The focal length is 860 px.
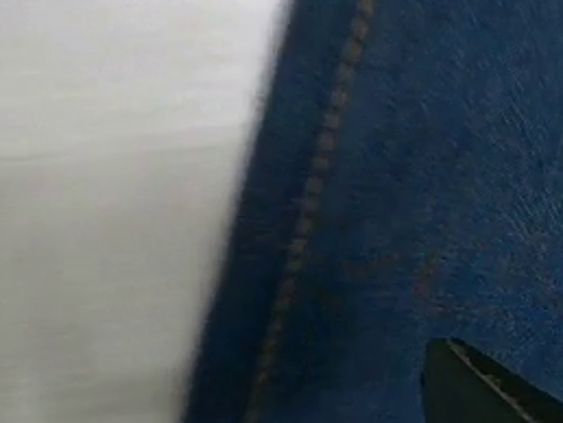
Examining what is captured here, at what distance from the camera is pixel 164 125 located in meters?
0.161

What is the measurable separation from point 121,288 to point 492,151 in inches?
3.23

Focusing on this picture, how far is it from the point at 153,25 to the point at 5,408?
0.084m

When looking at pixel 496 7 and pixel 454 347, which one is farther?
pixel 496 7

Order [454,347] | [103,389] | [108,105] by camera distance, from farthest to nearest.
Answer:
[103,389]
[108,105]
[454,347]

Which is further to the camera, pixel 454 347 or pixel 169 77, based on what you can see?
pixel 169 77

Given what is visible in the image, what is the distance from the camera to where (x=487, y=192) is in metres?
0.187

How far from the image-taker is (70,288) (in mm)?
167

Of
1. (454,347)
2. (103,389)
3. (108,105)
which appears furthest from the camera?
(103,389)

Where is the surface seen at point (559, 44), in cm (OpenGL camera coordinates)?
(5.6, 3.3, -17.8)

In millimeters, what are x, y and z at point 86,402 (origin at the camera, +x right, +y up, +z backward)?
(-42, -41, -178)

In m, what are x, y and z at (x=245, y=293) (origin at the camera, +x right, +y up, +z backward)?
(-0.008, -0.017, -0.179)

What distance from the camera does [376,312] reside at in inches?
7.48

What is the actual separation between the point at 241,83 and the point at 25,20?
1.60 inches

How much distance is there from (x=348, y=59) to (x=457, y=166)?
0.035 meters

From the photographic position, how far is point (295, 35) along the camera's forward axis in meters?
0.162

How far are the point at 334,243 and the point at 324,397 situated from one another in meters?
0.039

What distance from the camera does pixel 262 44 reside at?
16.1cm

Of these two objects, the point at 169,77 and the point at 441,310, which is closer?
the point at 169,77

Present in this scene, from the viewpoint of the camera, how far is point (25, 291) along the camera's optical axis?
0.165 metres

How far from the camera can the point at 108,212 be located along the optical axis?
0.538 ft

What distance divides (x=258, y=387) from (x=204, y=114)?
0.064 metres

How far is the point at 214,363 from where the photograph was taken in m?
0.184
